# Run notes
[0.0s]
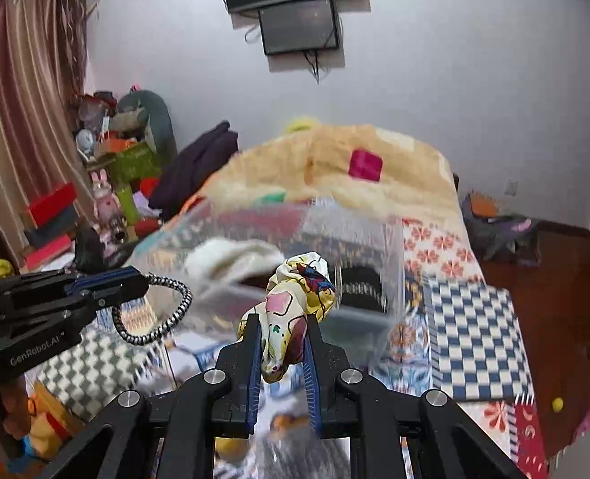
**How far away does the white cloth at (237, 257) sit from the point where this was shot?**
The depth is 290 millimetres.

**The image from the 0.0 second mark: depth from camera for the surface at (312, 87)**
Looks like 1355 millimetres.

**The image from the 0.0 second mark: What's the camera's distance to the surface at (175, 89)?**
Maybe 1514 millimetres.

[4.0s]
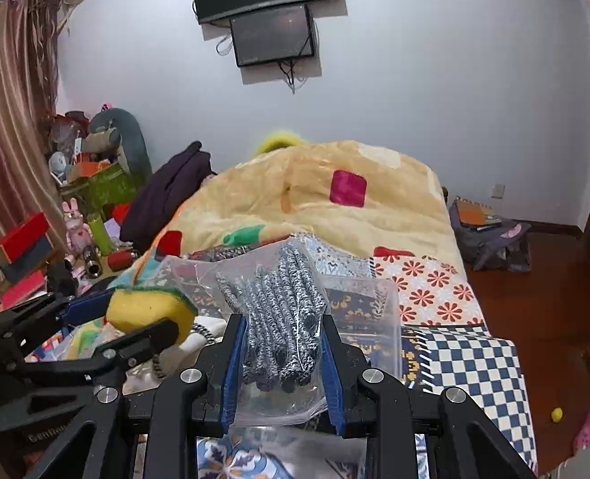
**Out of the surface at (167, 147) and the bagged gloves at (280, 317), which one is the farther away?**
Probably the surface at (167, 147).

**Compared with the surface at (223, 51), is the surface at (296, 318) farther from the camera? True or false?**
false

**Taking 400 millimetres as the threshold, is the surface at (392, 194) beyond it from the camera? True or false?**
true

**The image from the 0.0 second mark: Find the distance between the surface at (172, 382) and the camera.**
Somewhere near 218 millimetres.

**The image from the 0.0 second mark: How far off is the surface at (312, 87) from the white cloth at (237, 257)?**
Estimated: 1373 millimetres.

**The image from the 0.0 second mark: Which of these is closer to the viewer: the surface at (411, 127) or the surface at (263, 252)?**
The surface at (263, 252), I think.

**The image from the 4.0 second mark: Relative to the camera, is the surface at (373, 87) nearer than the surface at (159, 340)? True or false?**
false

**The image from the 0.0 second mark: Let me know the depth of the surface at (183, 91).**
Approximately 1516 millimetres.

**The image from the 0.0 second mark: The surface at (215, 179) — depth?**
Around 814 millimetres.

